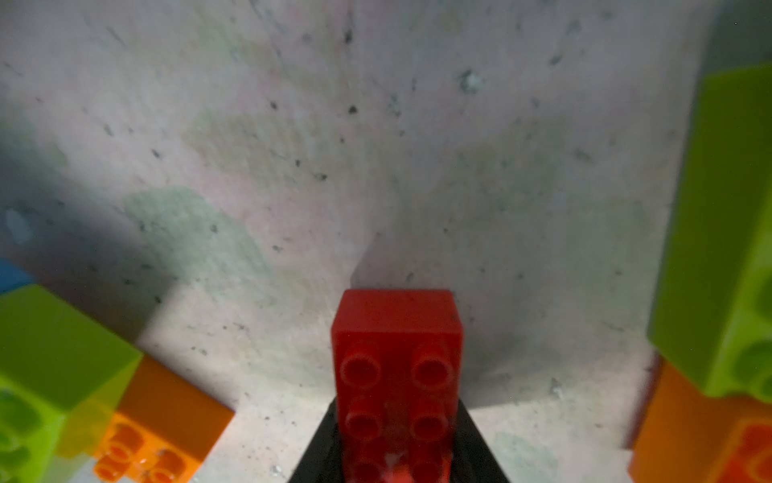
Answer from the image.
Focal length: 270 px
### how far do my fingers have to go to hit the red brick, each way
0.1 centimeters right, 3.1 centimeters up, 1.5 centimeters back

